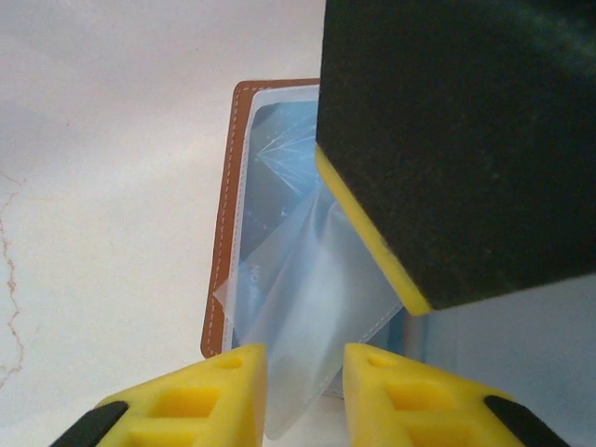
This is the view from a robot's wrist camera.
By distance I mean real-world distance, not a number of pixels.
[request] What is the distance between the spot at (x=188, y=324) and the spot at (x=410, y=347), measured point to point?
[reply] A straight line from the spot at (x=188, y=324) to the spot at (x=410, y=347) would be 8.6 cm long.
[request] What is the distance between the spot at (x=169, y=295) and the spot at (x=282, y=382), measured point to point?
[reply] A straight line from the spot at (x=169, y=295) to the spot at (x=282, y=382) would be 6.4 cm long.
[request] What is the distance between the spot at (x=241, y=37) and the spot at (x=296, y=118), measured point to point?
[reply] A straight line from the spot at (x=241, y=37) to the spot at (x=296, y=118) would be 4.6 cm long.
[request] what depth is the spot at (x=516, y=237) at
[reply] The range from the camera to the spot at (x=516, y=237) is 3.5 cm.
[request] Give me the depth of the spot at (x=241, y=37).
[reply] From the lens, the spot at (x=241, y=37) is about 14.7 cm away.
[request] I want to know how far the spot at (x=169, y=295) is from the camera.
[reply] Measured from the camera, the spot at (x=169, y=295) is 15.3 cm away.
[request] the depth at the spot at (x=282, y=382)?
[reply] The distance between the camera and the spot at (x=282, y=382) comes out to 11.7 cm.
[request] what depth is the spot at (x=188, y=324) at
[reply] The distance between the camera and the spot at (x=188, y=324) comes out to 14.8 cm.
